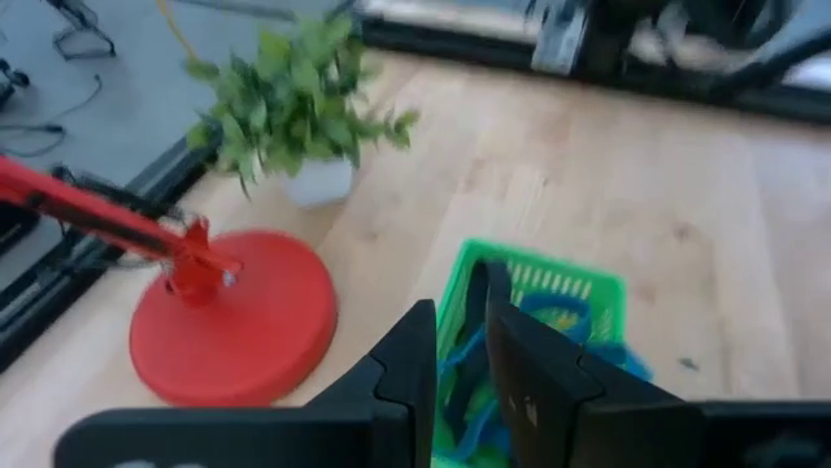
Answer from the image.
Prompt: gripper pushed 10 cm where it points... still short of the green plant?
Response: Yes

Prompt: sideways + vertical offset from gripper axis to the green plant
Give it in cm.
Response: Left by 10.6 cm, then up by 3.6 cm

